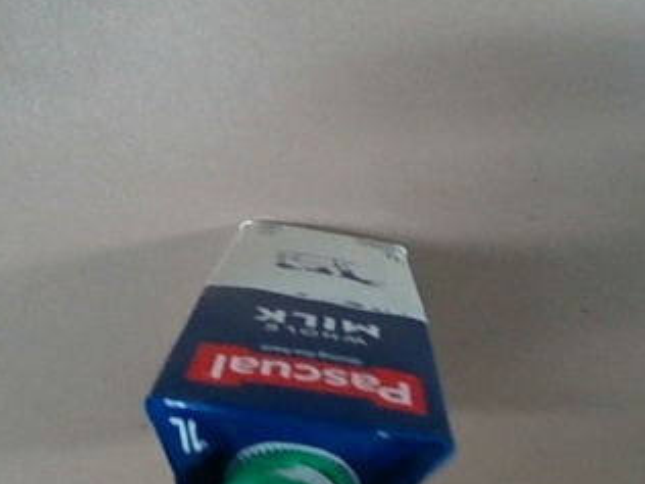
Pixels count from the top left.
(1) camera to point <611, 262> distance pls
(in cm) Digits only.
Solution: 35.8
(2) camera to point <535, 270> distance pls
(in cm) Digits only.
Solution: 36.0
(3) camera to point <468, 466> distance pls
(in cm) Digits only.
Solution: 38.5
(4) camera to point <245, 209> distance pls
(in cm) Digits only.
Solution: 35.5
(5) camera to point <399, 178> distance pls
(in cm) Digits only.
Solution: 35.1
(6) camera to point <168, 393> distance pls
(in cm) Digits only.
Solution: 17.9
